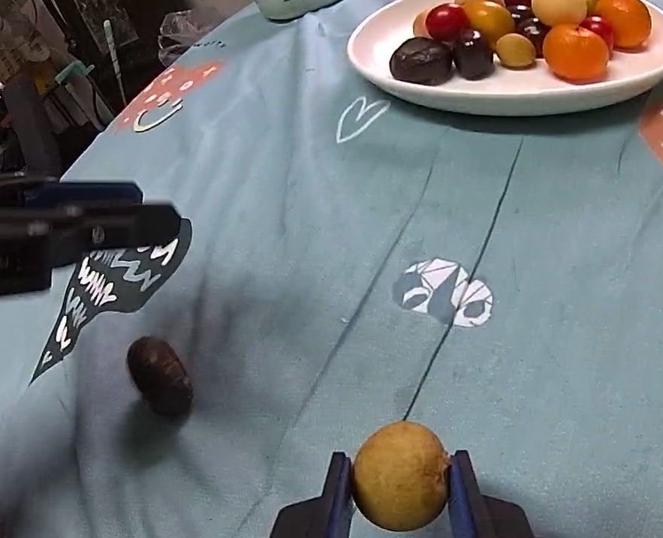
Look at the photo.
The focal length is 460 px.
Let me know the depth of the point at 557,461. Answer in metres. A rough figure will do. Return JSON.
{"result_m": 0.14}

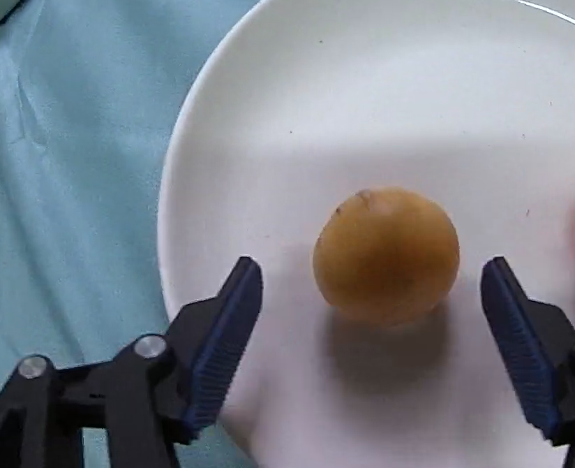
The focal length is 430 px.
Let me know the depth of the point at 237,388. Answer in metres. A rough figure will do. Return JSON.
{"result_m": 0.13}

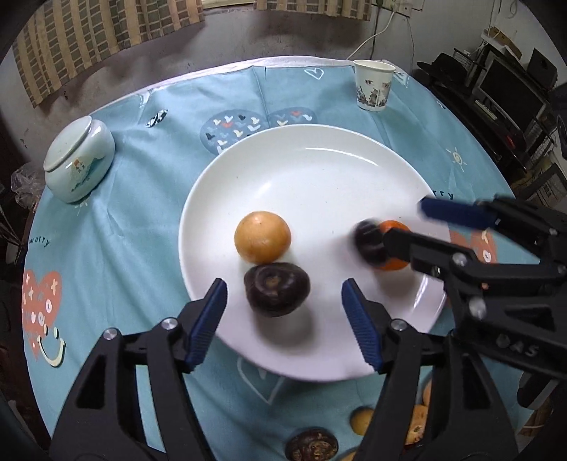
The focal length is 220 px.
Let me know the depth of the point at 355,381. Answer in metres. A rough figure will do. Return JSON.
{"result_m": 0.14}

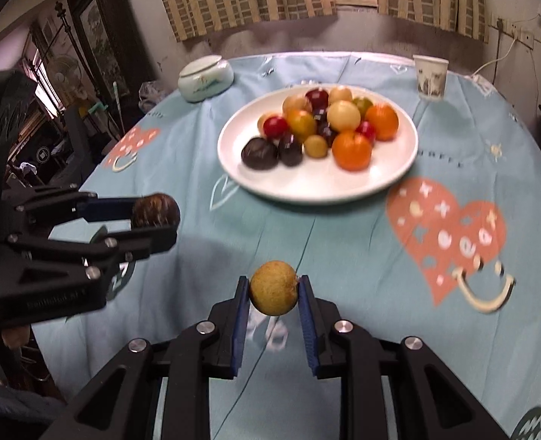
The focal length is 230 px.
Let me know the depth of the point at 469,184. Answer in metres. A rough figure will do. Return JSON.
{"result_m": 0.20}

